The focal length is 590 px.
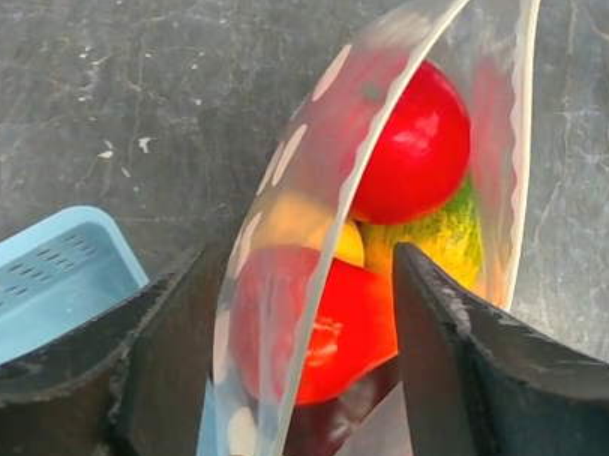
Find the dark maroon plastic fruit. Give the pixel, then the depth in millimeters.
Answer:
(336,423), 239 millimeters

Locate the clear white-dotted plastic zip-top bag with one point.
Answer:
(503, 161)

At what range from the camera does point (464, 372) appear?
0.264 feet

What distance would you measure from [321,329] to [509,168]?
0.314 ft

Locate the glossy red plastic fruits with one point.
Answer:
[422,138]

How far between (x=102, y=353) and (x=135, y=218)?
308 millimetres

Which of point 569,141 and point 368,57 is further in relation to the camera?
point 569,141

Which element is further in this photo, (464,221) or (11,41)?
(11,41)

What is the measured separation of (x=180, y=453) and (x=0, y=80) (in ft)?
1.161

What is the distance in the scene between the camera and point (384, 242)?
29.2 cm

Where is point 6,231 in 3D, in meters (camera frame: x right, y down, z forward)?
(-0.186, 0.002, 0.366)

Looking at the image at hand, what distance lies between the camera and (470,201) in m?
0.284

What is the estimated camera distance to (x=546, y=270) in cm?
41.2

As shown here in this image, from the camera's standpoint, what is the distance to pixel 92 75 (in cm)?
38.9

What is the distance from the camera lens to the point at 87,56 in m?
0.391

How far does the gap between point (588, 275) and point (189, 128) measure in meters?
0.298

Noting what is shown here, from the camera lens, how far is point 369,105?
0.166 m

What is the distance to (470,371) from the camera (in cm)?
8.0

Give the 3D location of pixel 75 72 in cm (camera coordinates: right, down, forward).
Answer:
(-15.4, -10.5, 38.8)

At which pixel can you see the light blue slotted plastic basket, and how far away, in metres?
(45, 281), 0.345 metres

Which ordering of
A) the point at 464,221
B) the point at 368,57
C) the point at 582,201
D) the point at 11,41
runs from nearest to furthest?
the point at 368,57 → the point at 464,221 → the point at 11,41 → the point at 582,201
